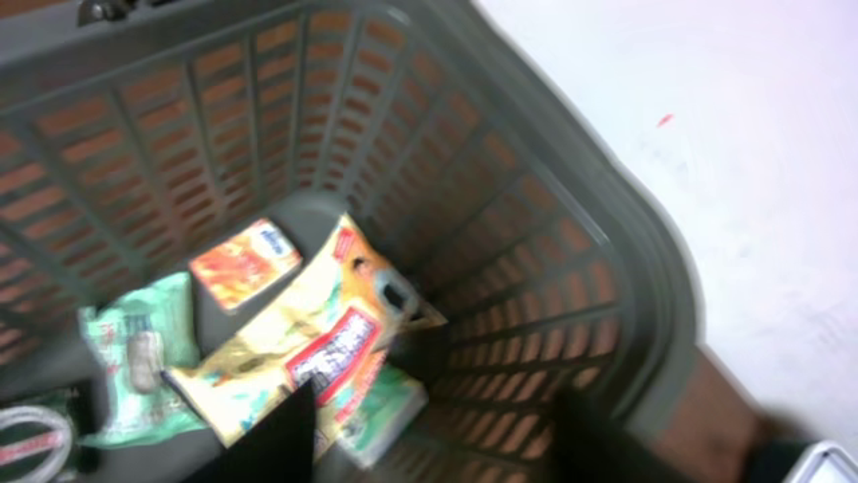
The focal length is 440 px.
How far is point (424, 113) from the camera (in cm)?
29.9
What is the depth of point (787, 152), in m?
0.41
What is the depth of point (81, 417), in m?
0.31
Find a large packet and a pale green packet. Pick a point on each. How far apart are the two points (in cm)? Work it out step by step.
Large packet: at (317, 337), depth ≈ 36.1 cm
Pale green packet: at (138, 334), depth ≈ 32.5 cm
Offset in the image plane ≈ 12.6 cm
Depth offset = 36.1 - 32.5 = 3.6 cm
Distance = sqrt(offset in the image plane^2 + depth offset^2) = sqrt(12.6^2 + 3.6^2) = 13.1 cm
